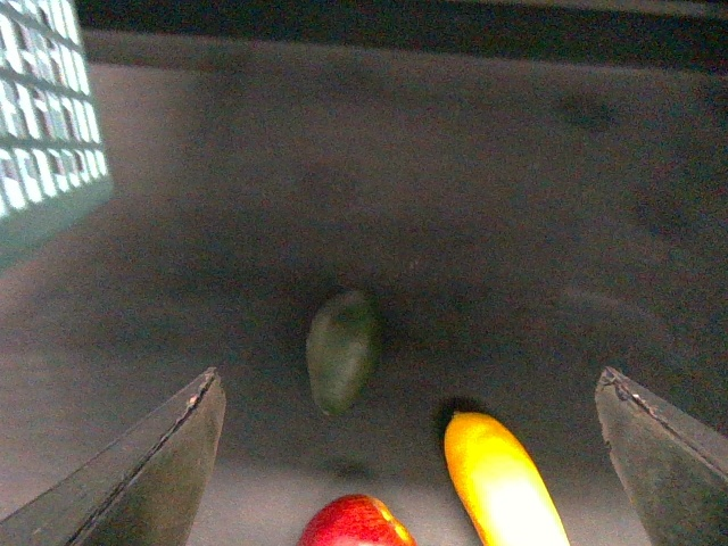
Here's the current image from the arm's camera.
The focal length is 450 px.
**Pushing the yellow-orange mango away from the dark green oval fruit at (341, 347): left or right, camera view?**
Right.

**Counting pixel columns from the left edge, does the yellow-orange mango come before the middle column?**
No.

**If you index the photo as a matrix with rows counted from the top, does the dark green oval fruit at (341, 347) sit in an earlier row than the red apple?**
Yes.

